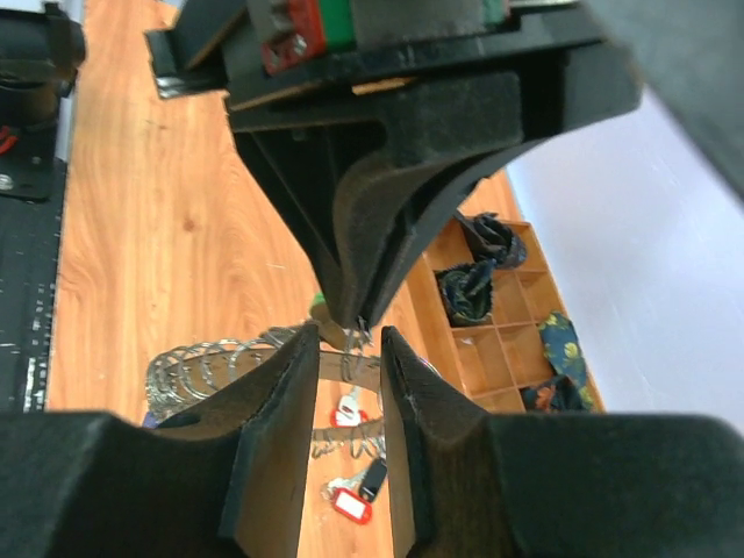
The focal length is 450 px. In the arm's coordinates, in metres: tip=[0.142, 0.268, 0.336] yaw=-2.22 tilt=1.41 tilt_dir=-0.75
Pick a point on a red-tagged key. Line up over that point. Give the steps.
Red-tagged key: pixel (347, 502)
Going straight down, the gripper lands at: (162, 455)
Offset right in the picture ≈ 0.182 m
Offset up in the picture ≈ -0.031 m
Picture right, in the arm's axes = (cos(yaw), sin(yaw)) = (cos(-2.22), sin(-2.22)) = (-0.605, -0.797)
Picture up, in the arm's axes = (-sin(yaw), cos(yaw)) = (0.797, -0.605)
Move = offset right × picture right + offset up × picture up = 0.182 × (-0.605, -0.797) + (-0.031) × (0.797, -0.605) = (-0.135, -0.126) m
Target = tip + move = (0.142, 0.268) + (-0.135, -0.126) = (0.007, 0.142) m
Distance to move = √((-0.135)² + (-0.126)²) = 0.185 m
Lined up before the move (within 0.02 m)? 0.185 ≥ 0.02, so no
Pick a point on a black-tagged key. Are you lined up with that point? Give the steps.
Black-tagged key: pixel (376, 476)
Going straight down, the gripper lands at: (162, 455)
Offset right in the picture ≈ 0.216 m
Offset up in the picture ≈ -0.005 m
Picture right, in the arm's axes = (cos(yaw), sin(yaw)) = (cos(-2.22), sin(-2.22)) = (-0.605, -0.797)
Picture up, in the arm's axes = (-sin(yaw), cos(yaw)) = (0.797, -0.605)
Move = offset right × picture right + offset up × picture up = 0.216 × (-0.605, -0.797) + (-0.005) × (0.797, -0.605) = (-0.135, -0.169) m
Target = tip + move = (0.142, 0.268) + (-0.135, -0.169) = (0.007, 0.099) m
Distance to move = √((-0.135)² + (-0.169)²) = 0.216 m
Lined up (within 0.02 m)? 0.216 ≥ 0.02, so no
